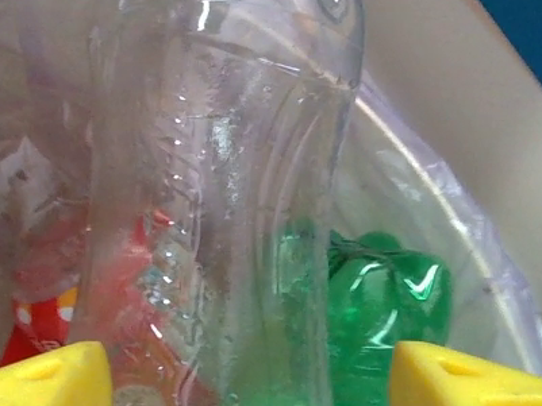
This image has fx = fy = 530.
(1) Pixel [34, 82] — depth (cm)? Answer in a sentence.
Solution: Pixel [34, 82] lies at roughly 15.9 cm from the camera.
(2) Hey, which is nearer the camera, pixel [410, 385] or pixel [358, 235]? Answer in a sentence.
Solution: Between pixel [358, 235] and pixel [410, 385], the nearer to the camera turns out to be pixel [410, 385].
(3) Quick check: how far is pixel [388, 8] from pixel [410, 385] (cm)? Answer in a sentence.
Solution: The distance separating pixel [388, 8] and pixel [410, 385] is roughly 66.8 cm.
